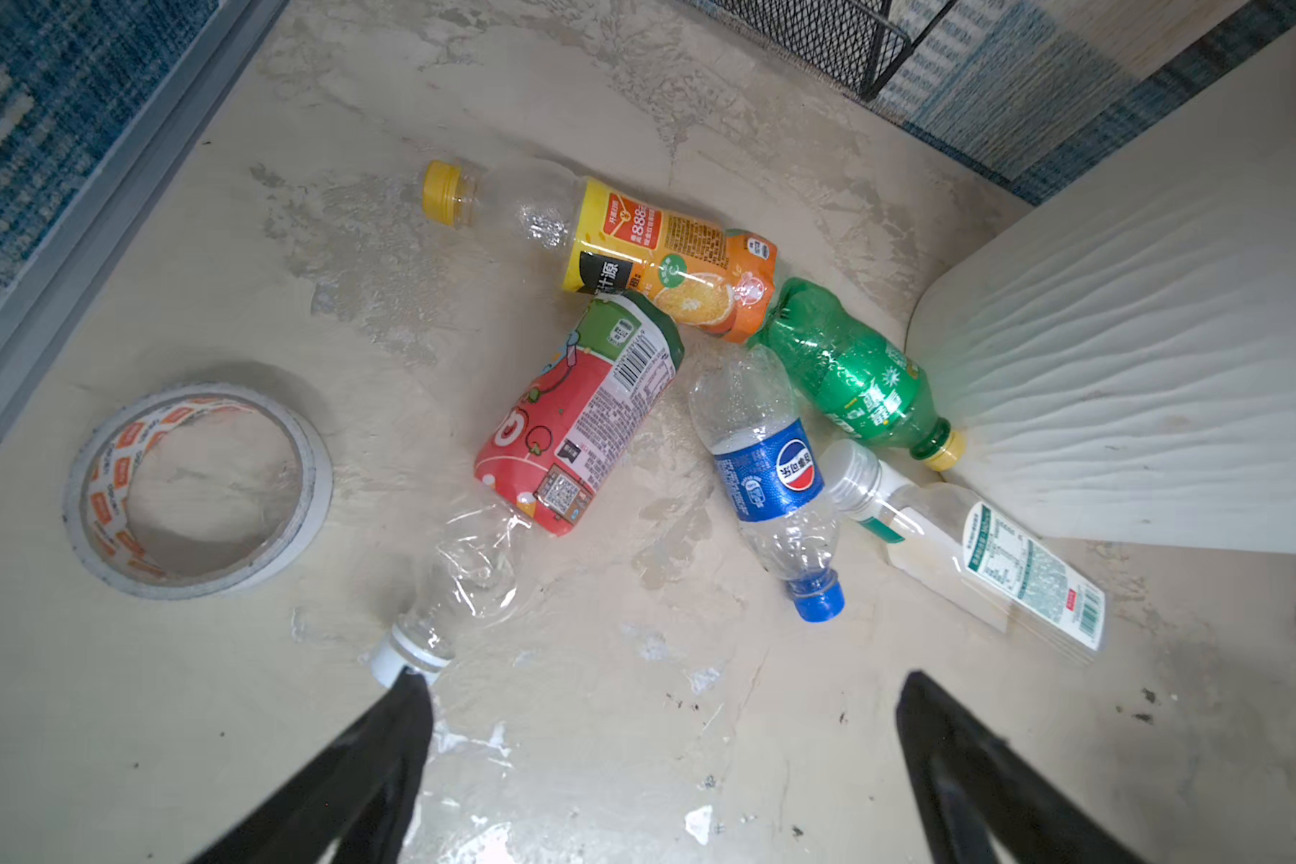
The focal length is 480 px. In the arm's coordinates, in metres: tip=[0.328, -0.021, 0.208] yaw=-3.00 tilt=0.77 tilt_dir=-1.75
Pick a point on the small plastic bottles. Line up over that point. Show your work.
Small plastic bottles: pixel (771, 479)
Where the gripper would land: (556, 604)
Offset right in the picture ≈ 0.108 m
Offset up in the picture ≈ 0.062 m
Picture right, in the arm's axes = (cos(yaw), sin(yaw)) = (cos(-3.00), sin(-3.00)) = (-0.990, -0.141)
Picture up, in the arm's axes = (-sin(yaw), cos(yaw)) = (0.141, -0.990)
Move = offset right × picture right + offset up × picture up = 0.108 × (-0.990, -0.141) + 0.062 × (0.141, -0.990) = (-0.098, -0.077) m
Target = tip + move = (0.328, -0.021) + (-0.098, -0.077) = (0.230, -0.098) m
Distance to move = √((-0.098)² + (-0.077)²) = 0.125 m
Lined up to begin with (within 0.02 m)? 0.125 ≥ 0.02, so no
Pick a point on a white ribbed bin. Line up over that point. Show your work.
White ribbed bin: pixel (1160, 337)
Where the gripper would land: (556, 604)
Offset right in the picture ≈ 0.252 m
Offset up in the picture ≈ 0.115 m
Picture right, in the arm's axes = (cos(yaw), sin(yaw)) = (cos(-3.00), sin(-3.00)) = (-0.990, -0.141)
Picture up, in the arm's axes = (-sin(yaw), cos(yaw)) = (0.141, -0.990)
Move = offset right × picture right + offset up × picture up = 0.252 × (-0.990, -0.141) + 0.115 × (0.141, -0.990) = (-0.233, -0.149) m
Target = tip + move = (0.328, -0.021) + (-0.233, -0.149) = (0.095, -0.170) m
Distance to move = √((-0.233)² + (-0.149)²) = 0.277 m
Lined up to begin with (within 0.02 m)? 0.277 ≥ 0.02, so no
